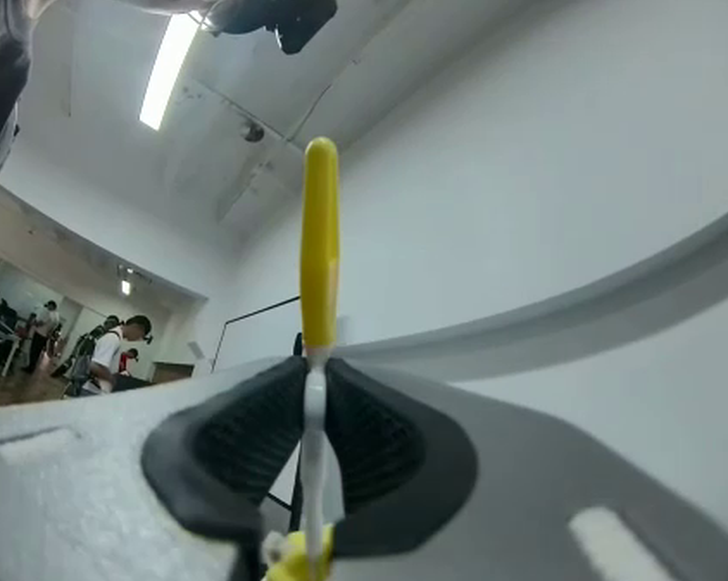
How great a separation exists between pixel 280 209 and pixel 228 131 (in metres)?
1.017

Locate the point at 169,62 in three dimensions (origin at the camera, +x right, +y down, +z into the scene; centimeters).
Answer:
(-127.1, -148.1, 100.4)

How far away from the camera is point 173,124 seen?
73.84 inches

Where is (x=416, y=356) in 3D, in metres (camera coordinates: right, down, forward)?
(0.234, 0.293, 1.193)

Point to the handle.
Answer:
[320, 240]

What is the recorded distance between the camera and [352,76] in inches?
60.40

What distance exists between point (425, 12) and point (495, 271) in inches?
68.23

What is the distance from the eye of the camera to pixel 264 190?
2532mm

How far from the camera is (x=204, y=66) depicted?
140.5 centimetres

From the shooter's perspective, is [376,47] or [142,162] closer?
[376,47]

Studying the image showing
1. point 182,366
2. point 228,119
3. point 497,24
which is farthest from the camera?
point 182,366

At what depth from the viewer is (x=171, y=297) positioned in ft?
17.016

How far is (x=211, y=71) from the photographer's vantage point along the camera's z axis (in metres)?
1.458

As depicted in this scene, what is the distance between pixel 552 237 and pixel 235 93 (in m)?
2.507

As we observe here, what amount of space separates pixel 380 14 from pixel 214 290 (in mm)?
3243

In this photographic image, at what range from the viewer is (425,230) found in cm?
117.7

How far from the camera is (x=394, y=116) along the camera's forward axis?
1.714 meters

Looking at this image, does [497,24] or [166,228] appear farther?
[166,228]
